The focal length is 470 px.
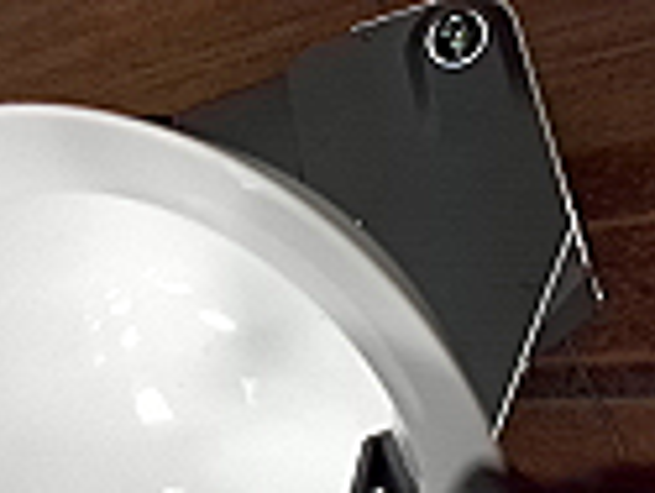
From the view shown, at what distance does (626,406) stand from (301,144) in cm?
53.8

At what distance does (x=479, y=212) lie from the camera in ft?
1.279

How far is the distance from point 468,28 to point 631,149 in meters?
0.327

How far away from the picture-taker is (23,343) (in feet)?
0.518

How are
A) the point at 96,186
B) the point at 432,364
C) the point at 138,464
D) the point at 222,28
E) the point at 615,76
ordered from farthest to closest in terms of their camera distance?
the point at 222,28 → the point at 615,76 → the point at 138,464 → the point at 96,186 → the point at 432,364

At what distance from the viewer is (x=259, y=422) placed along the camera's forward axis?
6.21 inches

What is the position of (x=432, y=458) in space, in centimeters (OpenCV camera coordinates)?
(2.7, 5.5, 12.0)

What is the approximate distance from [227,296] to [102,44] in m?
0.870

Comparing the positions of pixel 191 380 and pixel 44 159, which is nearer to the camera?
pixel 44 159

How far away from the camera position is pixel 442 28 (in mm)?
400

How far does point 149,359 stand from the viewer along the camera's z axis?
15.8 centimetres

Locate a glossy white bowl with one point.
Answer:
[138,338]

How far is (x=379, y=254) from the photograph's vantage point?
124mm

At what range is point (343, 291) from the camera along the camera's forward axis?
0.404 ft

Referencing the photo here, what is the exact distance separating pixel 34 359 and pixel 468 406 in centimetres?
13.7

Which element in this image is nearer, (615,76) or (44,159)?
(44,159)

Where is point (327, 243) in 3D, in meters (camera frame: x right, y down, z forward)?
(0.000, -0.001, 0.118)

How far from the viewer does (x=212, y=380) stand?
0.157 meters
